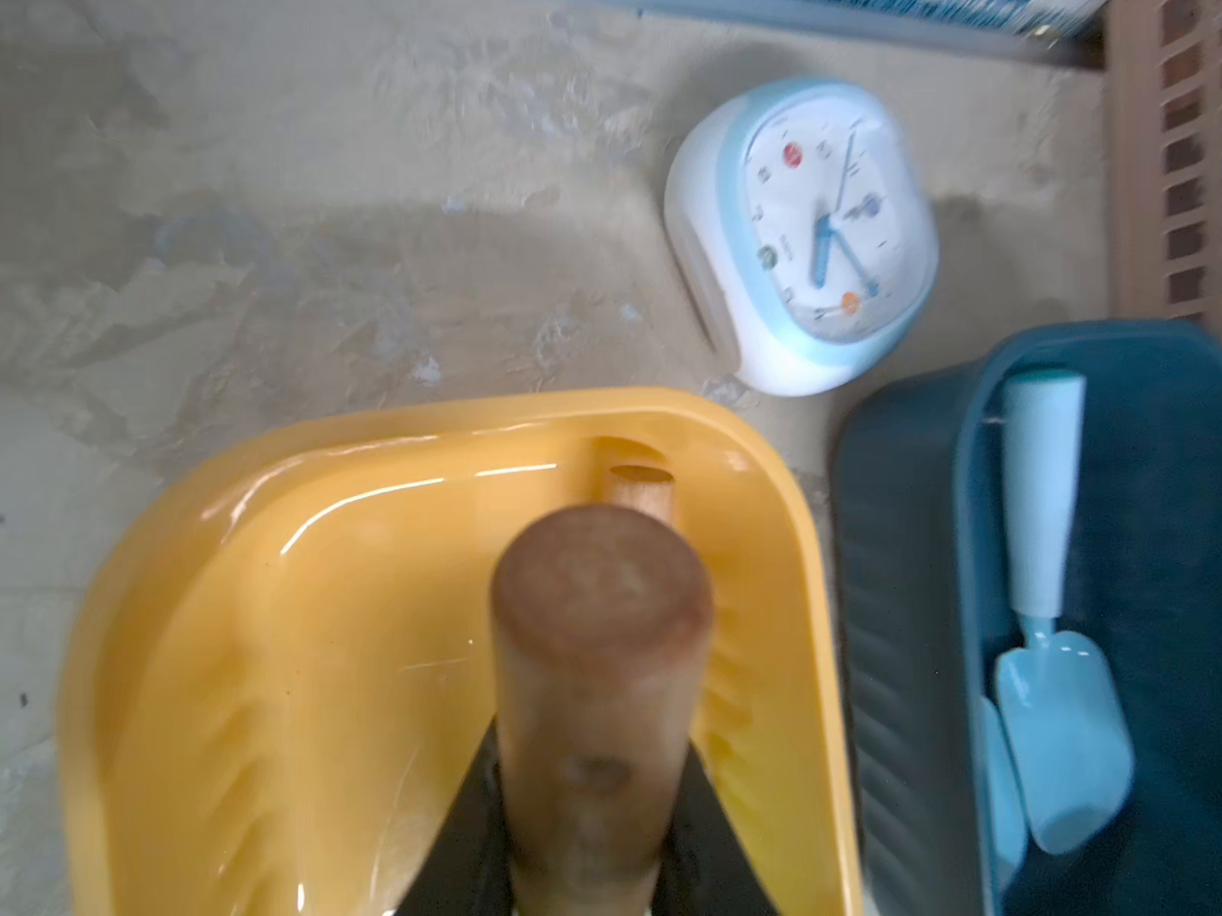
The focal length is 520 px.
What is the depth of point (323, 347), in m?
0.156
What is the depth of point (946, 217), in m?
0.232
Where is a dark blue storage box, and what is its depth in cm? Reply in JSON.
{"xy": [1169, 593], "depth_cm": 22.4}
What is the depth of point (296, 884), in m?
0.146
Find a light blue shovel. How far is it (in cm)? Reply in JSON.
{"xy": [1056, 689], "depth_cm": 23.1}
